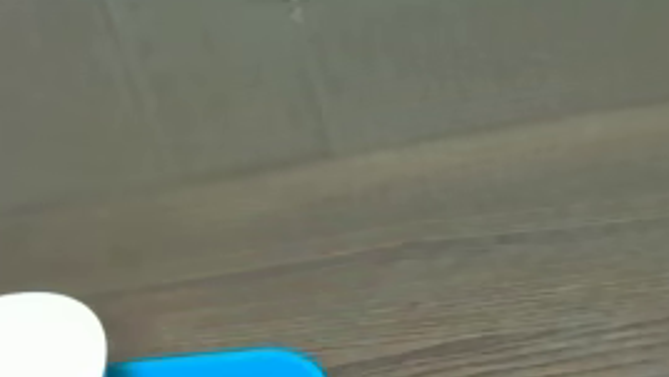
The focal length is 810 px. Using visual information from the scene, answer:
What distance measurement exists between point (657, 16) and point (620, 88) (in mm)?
60

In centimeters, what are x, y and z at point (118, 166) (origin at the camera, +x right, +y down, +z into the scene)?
(-18.3, -2.0, 71.0)

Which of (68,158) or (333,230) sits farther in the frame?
(68,158)

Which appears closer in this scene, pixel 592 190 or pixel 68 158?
pixel 592 190

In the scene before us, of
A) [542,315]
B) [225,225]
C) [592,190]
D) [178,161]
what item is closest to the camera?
[542,315]

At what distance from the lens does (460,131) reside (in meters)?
0.635

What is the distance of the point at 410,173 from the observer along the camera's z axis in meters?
0.595

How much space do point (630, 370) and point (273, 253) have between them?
0.840 feet

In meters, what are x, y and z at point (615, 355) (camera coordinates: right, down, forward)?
(0.130, 0.077, 0.366)

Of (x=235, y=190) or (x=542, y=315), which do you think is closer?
(x=542, y=315)

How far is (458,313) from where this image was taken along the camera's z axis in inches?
16.90

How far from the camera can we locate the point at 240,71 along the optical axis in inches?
25.61

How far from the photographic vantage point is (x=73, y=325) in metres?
0.444

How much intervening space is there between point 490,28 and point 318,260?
22.2 centimetres

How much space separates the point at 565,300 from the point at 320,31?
0.305 m

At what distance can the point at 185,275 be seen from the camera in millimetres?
549

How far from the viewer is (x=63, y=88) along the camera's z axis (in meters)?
0.689

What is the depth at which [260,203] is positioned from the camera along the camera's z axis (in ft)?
2.034

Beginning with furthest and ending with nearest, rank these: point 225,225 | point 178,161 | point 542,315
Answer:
point 178,161 > point 225,225 > point 542,315

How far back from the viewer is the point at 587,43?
58.6 centimetres

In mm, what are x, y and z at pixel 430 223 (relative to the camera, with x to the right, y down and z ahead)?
(63, 22, 522)

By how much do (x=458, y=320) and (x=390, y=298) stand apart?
4.9 centimetres

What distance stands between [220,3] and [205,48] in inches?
1.56
